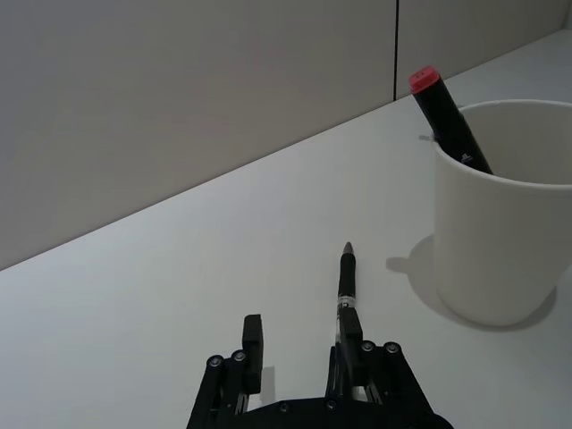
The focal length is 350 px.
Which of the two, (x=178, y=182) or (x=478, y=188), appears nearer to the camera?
(x=478, y=188)

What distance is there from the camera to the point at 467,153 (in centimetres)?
17.9

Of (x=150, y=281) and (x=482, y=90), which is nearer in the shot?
(x=150, y=281)

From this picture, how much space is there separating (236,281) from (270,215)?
0.081 metres

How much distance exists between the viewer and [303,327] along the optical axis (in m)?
0.246

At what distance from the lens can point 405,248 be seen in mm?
289

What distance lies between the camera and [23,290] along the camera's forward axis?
305mm

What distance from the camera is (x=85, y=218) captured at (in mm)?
348

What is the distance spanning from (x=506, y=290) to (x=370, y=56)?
348mm

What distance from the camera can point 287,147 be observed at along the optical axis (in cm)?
43.6

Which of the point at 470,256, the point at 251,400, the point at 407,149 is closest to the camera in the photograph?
the point at 470,256

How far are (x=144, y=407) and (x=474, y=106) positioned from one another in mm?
270

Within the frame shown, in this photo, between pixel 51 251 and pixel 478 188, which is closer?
pixel 478 188

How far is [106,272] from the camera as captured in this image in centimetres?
30.9

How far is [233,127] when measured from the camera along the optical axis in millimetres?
392

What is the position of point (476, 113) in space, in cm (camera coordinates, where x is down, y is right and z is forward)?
(-5.6, 11.1, 20.5)

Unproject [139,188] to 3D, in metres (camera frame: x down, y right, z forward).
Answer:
(-0.022, -0.154, 0.365)

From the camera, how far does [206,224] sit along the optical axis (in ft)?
1.125

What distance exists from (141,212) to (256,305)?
0.182 meters

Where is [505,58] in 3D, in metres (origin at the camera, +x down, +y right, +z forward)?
(-0.249, 0.358, 0.574)

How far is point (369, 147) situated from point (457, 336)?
0.815 ft

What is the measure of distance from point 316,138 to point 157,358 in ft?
1.010

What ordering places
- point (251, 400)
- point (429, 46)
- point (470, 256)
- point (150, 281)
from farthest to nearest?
point (429, 46), point (150, 281), point (251, 400), point (470, 256)
